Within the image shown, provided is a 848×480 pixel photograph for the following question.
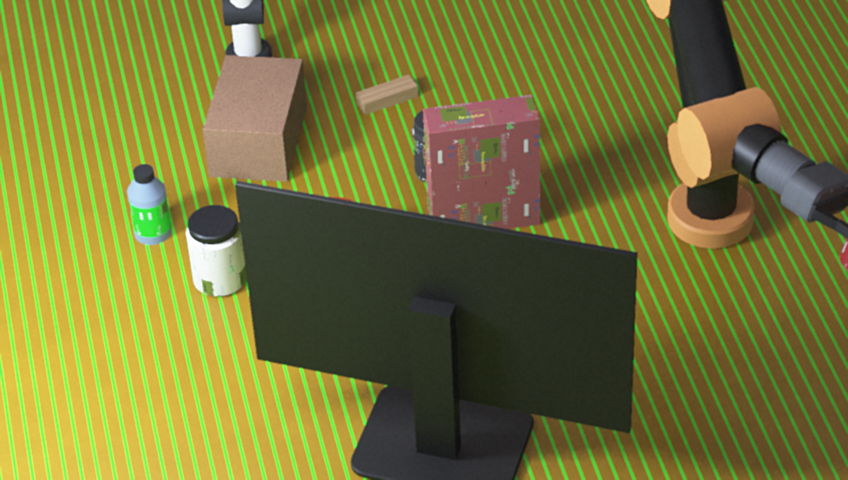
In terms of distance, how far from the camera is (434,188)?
10.838 feet

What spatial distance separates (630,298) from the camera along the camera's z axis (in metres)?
2.78

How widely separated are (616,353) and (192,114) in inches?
40.31

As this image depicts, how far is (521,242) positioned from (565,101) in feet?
2.82

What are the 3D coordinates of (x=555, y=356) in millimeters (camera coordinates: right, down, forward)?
(166, 147, 2886)

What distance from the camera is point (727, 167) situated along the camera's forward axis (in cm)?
296.6

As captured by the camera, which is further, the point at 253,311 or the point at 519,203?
the point at 519,203

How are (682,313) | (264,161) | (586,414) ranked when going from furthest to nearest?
1. (264,161)
2. (682,313)
3. (586,414)

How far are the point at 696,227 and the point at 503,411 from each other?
43.9 cm

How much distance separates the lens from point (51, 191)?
137.04 inches

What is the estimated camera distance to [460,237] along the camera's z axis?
279.3cm

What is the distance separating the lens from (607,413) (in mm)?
2930

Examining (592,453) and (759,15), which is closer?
(592,453)

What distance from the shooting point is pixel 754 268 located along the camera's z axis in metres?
3.30

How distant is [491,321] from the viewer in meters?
2.88

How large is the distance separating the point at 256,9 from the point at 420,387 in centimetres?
86.5

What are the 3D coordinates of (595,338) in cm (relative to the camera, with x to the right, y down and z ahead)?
(21.4, 12.3, 284.3)

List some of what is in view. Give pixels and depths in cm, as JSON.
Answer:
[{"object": "jar", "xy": [216, 250], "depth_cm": 323.1}, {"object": "block", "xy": [387, 94], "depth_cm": 358.5}]
